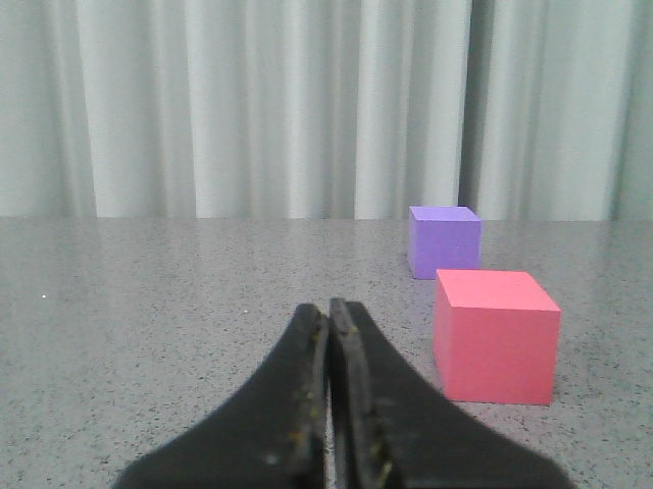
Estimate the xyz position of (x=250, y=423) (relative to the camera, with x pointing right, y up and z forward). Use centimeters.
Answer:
(-1.0, -2.7, 6.8)

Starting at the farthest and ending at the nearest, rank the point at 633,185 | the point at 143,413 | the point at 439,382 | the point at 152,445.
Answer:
the point at 633,185
the point at 439,382
the point at 143,413
the point at 152,445

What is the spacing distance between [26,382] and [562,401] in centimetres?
32.9

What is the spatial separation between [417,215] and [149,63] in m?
0.46

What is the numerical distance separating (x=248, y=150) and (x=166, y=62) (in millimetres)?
164

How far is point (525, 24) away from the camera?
2.219ft

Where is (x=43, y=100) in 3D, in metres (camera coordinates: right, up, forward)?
(-0.405, 0.173, 0.720)

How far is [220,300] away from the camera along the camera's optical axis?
44.1cm

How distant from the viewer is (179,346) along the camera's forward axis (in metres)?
0.36

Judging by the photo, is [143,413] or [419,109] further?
[419,109]

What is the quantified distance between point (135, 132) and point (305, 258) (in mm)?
348

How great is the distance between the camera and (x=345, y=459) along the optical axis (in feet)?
0.29

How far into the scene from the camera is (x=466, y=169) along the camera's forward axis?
2.445 ft

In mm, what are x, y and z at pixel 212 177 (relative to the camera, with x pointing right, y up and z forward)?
(-165, 63, 720)

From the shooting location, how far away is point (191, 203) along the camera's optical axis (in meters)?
0.75

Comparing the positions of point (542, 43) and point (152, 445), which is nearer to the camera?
point (152, 445)

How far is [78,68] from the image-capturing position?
0.69 metres

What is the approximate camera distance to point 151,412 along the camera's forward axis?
0.942 ft

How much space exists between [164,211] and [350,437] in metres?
0.73

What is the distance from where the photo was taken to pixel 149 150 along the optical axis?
0.74m

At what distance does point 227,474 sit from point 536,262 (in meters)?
0.54

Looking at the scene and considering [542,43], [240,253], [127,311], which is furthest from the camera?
[542,43]

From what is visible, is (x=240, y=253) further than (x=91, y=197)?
No
